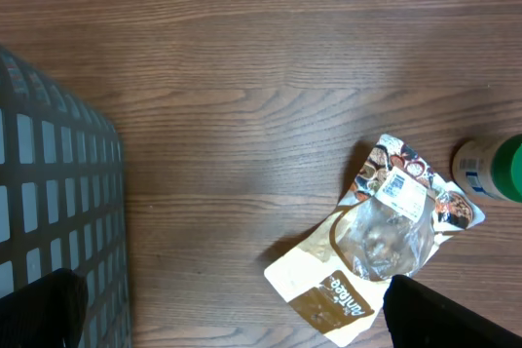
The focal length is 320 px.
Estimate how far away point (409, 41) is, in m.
0.359
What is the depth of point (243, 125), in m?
0.371
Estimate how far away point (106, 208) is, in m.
0.288
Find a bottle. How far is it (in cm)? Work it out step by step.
Pixel: (498, 161)
Endpoints: (497, 136), (497, 198)
Apparent span = 198 - 136 = 62 px
Physical span ~ 6.1 cm
Depth = focal length * physical span / apparent span = 320 * 6.1 / 62 = 31.5 cm
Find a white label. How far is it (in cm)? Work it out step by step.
Pixel: (400, 194)
Endpoints: (385, 181), (423, 207)
Apparent span = sqrt((423 - 385)**2 + (207 - 181)**2) = 46 px
Physical span ~ 4.8 cm
Depth = focal length * physical span / apparent span = 320 * 4.8 / 46 = 33.4 cm
